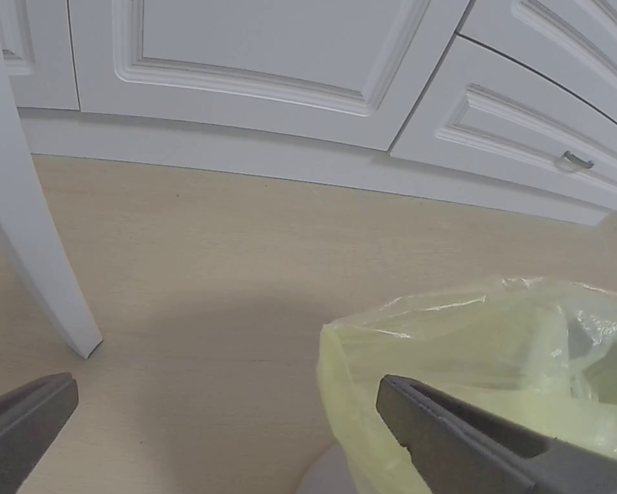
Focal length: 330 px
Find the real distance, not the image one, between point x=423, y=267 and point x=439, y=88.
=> 238 mm.
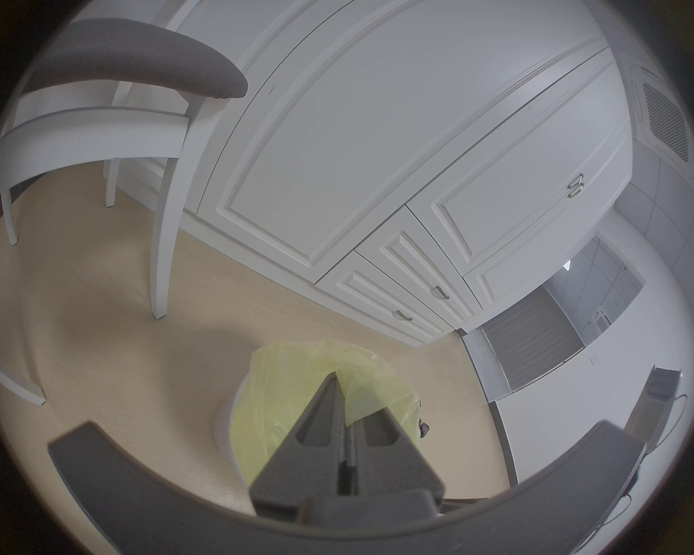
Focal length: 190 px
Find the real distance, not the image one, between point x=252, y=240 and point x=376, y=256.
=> 350 mm.
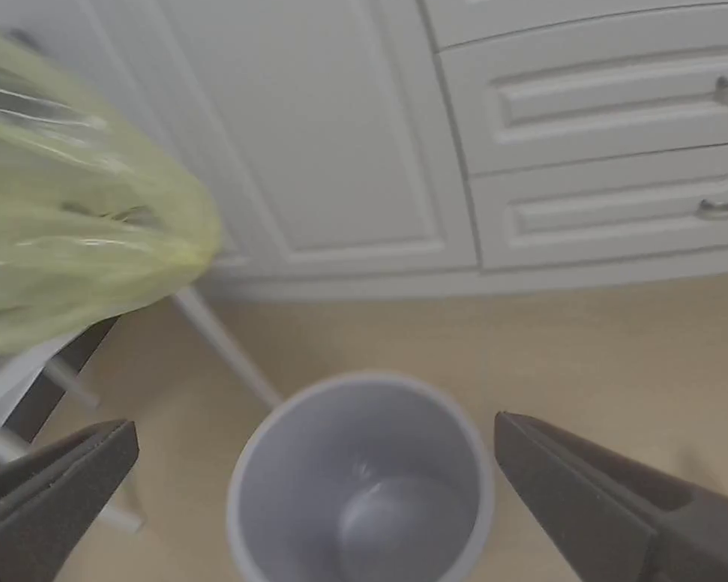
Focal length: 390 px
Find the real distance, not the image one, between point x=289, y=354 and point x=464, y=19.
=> 636 mm.
